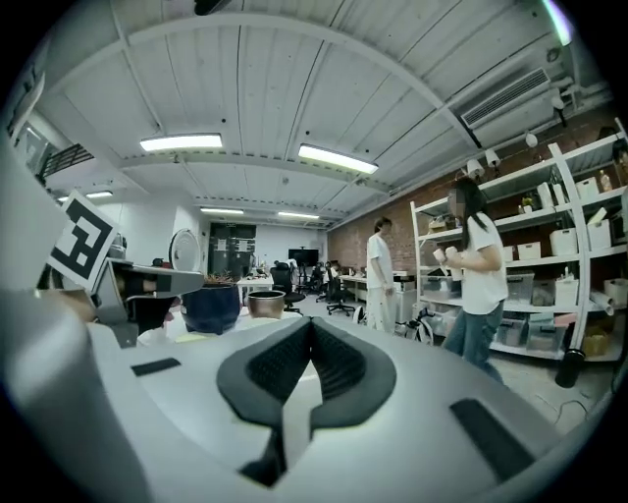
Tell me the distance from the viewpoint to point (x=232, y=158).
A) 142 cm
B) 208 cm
B)
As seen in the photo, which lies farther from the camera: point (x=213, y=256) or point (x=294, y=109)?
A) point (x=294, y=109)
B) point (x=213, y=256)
B)
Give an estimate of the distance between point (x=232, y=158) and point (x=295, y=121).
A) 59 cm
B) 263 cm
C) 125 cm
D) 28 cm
C)
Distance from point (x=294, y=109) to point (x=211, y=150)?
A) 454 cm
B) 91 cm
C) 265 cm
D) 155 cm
D)
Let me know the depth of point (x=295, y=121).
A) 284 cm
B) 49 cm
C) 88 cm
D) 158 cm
D)
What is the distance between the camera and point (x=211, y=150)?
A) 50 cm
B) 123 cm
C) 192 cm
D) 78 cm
C)
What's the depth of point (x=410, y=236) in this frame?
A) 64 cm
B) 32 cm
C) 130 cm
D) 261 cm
D)
